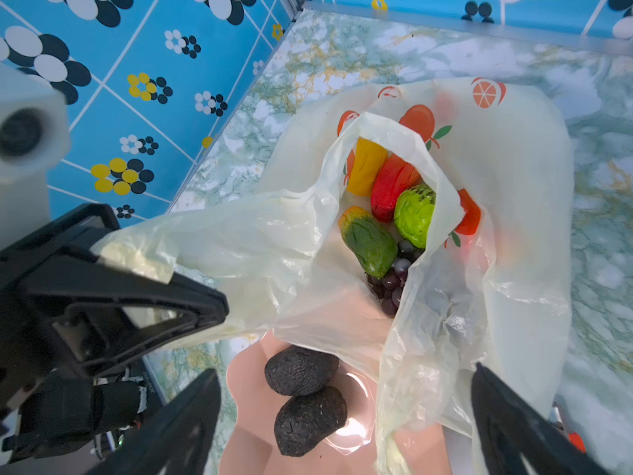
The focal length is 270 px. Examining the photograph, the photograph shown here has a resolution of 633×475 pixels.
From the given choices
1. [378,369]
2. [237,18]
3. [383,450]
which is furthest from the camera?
[237,18]

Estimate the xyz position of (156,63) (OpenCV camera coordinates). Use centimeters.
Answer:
(-30.4, -31.4, 53.8)

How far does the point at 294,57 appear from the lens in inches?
21.50

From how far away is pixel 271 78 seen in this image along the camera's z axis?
22.23 inches

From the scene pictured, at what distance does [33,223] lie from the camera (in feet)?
0.499

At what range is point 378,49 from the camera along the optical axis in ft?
1.459

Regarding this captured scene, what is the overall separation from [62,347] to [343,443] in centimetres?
27.5

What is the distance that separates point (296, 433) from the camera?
0.277 m

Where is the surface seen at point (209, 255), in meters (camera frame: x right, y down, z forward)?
(-0.064, 0.010, 0.170)

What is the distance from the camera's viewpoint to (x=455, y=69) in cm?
36.1

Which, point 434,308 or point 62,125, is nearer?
point 62,125

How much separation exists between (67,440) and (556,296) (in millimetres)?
559

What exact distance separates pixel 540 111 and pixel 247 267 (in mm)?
268

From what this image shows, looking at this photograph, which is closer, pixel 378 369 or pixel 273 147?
pixel 378 369

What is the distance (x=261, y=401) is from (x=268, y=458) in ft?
0.178

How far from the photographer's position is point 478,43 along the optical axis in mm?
355

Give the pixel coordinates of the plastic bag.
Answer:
(520,196)

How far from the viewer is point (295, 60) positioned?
1.784 feet
